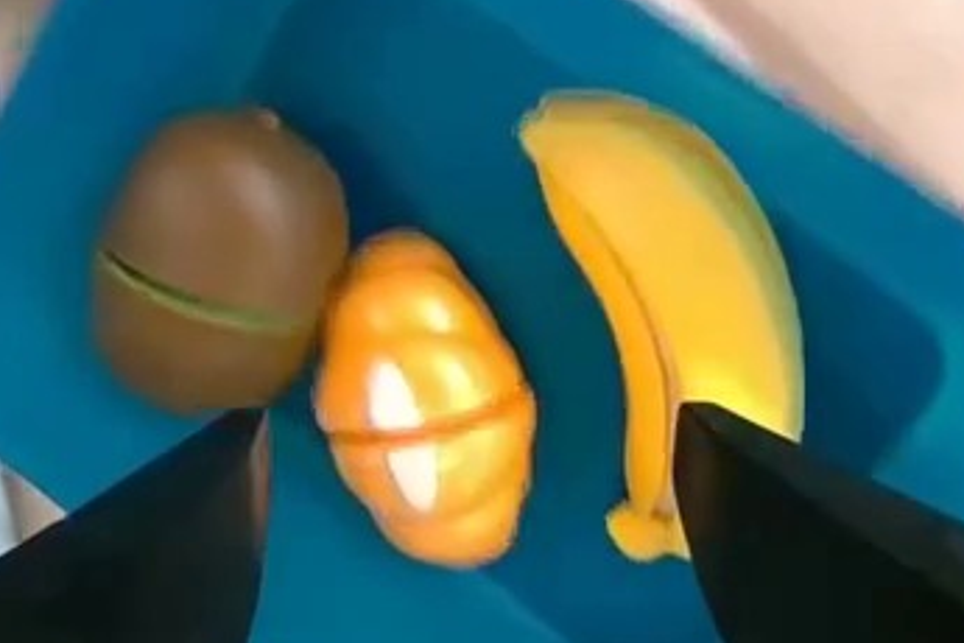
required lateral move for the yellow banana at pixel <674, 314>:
right
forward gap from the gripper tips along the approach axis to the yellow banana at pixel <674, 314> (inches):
2.3
